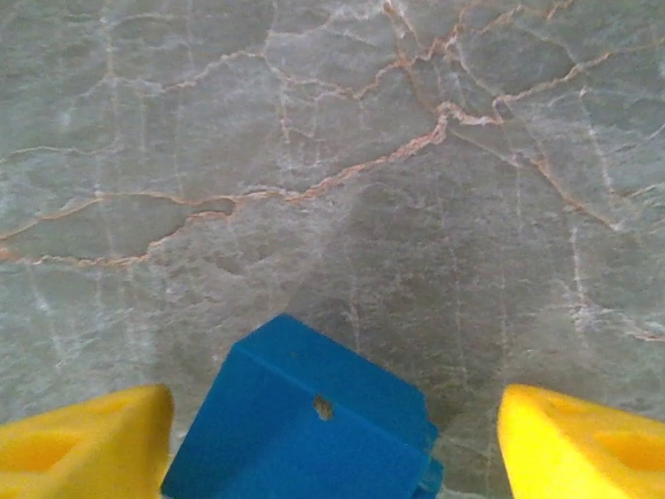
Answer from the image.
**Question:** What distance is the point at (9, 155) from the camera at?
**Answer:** I'd say 12 centimeters.

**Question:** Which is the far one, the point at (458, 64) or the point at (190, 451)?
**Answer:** Probably the point at (458, 64).

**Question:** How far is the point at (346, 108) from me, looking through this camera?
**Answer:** 10 centimeters or so.

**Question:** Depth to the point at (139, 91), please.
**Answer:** About 11 centimeters.

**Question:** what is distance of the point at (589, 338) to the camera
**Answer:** It's roughly 10 centimeters from the lens.

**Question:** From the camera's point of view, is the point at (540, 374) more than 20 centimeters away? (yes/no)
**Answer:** no

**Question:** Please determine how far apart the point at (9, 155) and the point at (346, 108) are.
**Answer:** ~9 centimeters

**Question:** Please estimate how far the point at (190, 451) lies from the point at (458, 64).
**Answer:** Around 10 centimeters, point to point.

